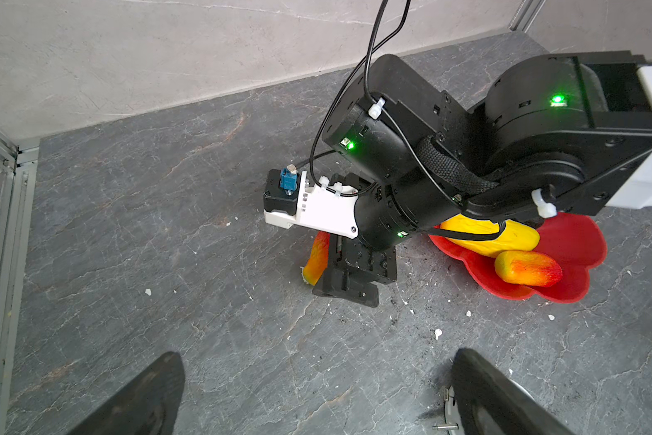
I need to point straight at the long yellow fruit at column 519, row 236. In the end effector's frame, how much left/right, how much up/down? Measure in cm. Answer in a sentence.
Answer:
To center the long yellow fruit at column 519, row 236 on the tool axis, the gripper moves 27.7 cm to the right and 11.0 cm down.
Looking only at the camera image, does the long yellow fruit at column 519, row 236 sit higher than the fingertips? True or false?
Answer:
True.
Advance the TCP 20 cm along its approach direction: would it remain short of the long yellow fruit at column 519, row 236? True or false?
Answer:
true
